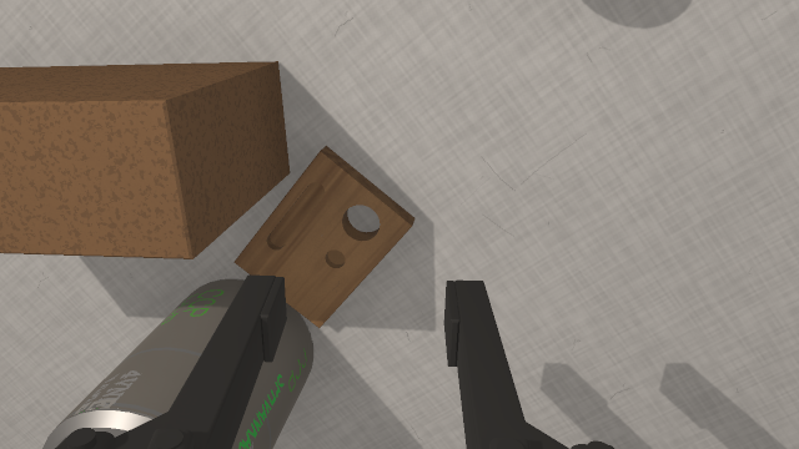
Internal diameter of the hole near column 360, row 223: 17 mm
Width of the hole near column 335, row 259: 9 mm
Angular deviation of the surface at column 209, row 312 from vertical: 0 degrees
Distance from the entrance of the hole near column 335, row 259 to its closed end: 4 mm
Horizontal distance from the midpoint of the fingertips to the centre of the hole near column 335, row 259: 53 mm
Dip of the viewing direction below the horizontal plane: 67 degrees
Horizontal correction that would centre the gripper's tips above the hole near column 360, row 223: 31 mm
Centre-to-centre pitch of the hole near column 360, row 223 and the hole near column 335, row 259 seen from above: 22 mm
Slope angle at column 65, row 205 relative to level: 0 degrees
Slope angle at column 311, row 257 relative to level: 0 degrees
